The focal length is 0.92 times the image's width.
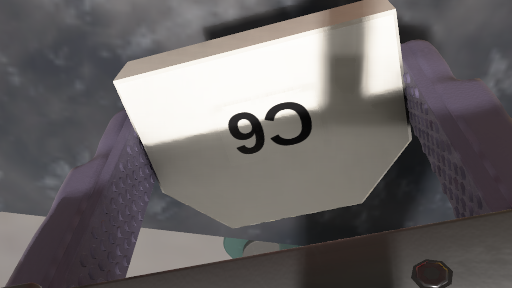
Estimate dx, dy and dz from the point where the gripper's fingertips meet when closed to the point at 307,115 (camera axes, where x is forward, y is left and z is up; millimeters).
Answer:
(-15, -10, -5)

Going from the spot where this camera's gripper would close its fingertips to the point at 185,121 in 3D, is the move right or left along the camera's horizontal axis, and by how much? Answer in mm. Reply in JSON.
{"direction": "left", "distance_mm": 25}

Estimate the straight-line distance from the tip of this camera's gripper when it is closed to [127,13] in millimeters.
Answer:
113

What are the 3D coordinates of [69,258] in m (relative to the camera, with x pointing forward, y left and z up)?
(0.099, 0.039, -0.024)

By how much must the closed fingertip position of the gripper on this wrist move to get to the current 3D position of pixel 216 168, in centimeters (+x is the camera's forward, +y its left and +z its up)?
(-0.5, 1.7, -2.1)

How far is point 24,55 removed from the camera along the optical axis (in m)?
0.241

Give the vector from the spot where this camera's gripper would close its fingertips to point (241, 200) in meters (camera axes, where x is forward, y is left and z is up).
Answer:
(0.001, 0.009, -0.032)

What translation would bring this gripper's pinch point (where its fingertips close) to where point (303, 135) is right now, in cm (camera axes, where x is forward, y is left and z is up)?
(-1.2, -1.0, -1.1)

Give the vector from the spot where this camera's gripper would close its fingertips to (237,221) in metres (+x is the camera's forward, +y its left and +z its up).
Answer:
(0.005, 0.011, -0.039)

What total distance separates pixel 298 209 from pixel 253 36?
0.189ft

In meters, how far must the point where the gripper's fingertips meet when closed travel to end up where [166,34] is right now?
0.103

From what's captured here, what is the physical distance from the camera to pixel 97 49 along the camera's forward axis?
0.238m

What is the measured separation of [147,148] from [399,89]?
7.6 cm

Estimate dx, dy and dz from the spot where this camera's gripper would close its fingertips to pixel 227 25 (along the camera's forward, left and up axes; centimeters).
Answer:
(7.8, 1.8, 4.5)

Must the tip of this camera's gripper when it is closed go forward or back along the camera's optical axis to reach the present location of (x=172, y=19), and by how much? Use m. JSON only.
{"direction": "forward", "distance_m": 0.078}

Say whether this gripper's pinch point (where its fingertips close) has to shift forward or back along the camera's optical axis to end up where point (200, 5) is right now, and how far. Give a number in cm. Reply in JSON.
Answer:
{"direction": "forward", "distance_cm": 7.4}

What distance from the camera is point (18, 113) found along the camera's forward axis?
0.846 ft

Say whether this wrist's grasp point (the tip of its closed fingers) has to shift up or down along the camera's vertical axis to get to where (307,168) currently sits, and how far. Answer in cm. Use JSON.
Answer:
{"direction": "down", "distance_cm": 2.1}

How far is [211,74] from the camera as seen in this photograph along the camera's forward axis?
13.2 cm

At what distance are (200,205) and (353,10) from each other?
77 mm
